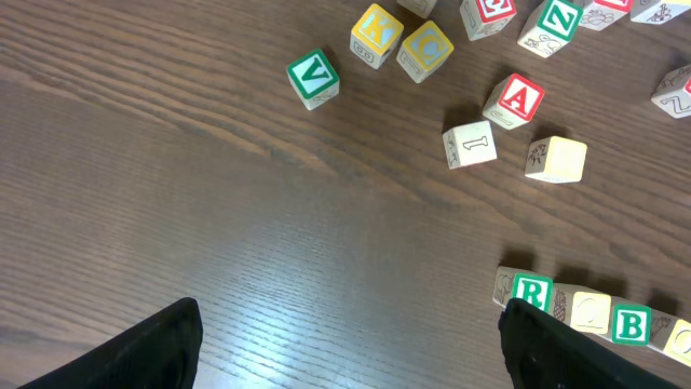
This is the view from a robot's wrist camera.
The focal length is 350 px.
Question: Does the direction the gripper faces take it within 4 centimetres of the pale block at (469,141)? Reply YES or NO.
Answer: NO

